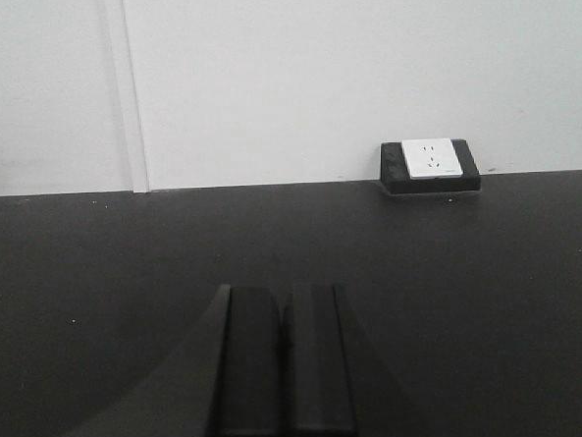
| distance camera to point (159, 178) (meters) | 0.85 |
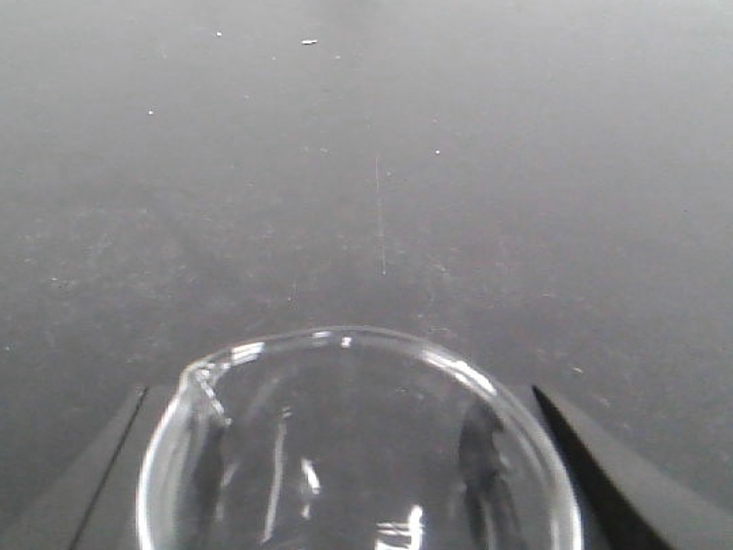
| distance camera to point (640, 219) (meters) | 0.26 |
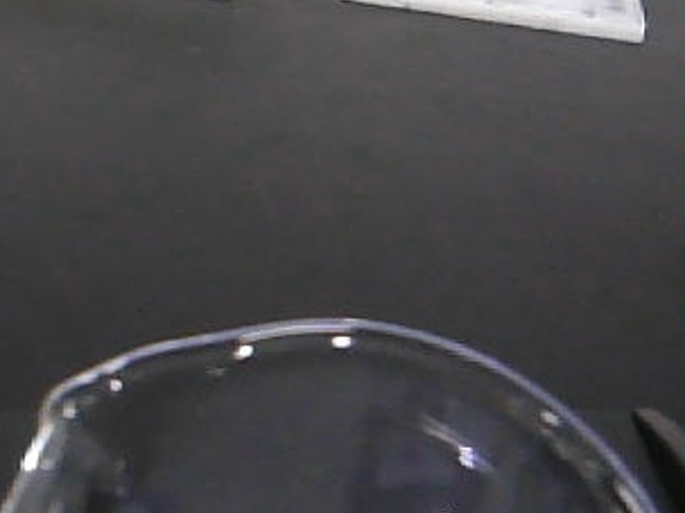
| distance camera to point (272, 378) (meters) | 0.12 |
